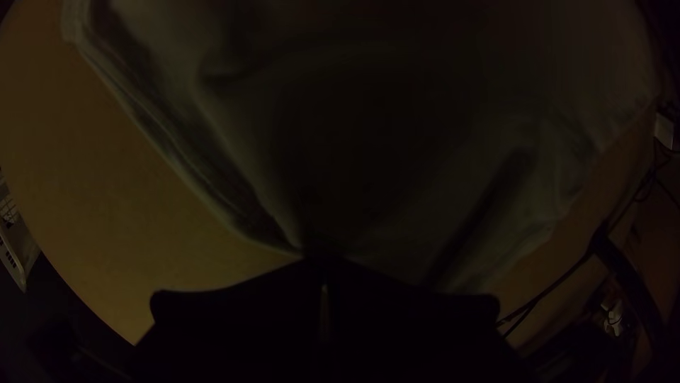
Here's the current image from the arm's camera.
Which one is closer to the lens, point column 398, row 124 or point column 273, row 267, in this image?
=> Point column 398, row 124
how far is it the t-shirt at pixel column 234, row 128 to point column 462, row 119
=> 86 millimetres
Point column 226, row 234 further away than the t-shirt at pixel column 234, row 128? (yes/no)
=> Yes
